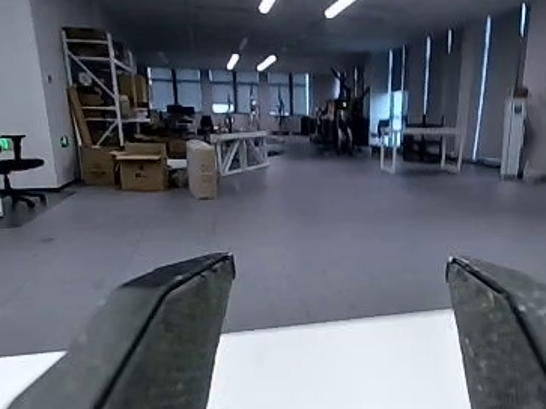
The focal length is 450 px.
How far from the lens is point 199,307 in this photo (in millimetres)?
85

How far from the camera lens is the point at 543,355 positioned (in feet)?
0.180

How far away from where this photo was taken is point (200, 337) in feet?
0.279

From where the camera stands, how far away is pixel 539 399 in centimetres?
5.3

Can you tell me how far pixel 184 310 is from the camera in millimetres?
79

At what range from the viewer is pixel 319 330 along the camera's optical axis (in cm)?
47.9

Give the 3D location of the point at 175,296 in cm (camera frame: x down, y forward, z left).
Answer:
(1.5, 7.7, 1.6)

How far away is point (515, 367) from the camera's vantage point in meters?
0.060

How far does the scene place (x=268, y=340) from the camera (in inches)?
18.18

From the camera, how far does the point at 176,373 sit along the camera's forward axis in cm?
7.4
